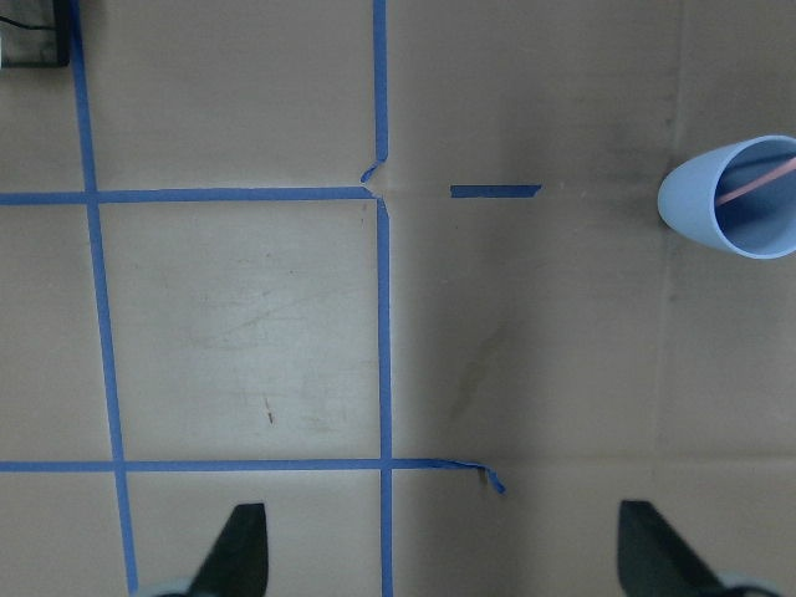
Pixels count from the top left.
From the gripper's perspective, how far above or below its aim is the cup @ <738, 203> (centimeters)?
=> up by 10.3 cm
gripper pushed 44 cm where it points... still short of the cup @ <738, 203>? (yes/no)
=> no
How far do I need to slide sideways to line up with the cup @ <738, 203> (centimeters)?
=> right by 25.2 cm
